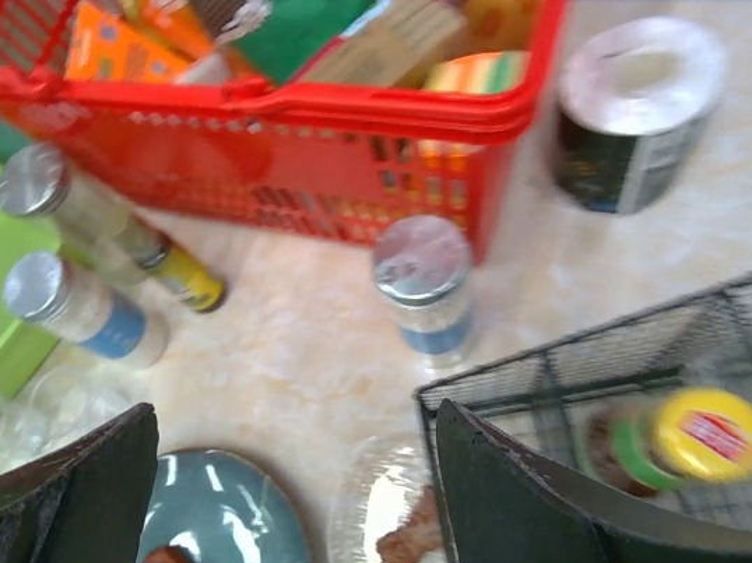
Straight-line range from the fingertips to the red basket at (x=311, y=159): 25 cm.
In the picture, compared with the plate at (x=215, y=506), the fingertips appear higher.
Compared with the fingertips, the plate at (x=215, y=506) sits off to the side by 8 cm left.
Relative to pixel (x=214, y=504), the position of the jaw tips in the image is higher.
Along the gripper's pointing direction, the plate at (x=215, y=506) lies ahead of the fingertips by 11 cm.
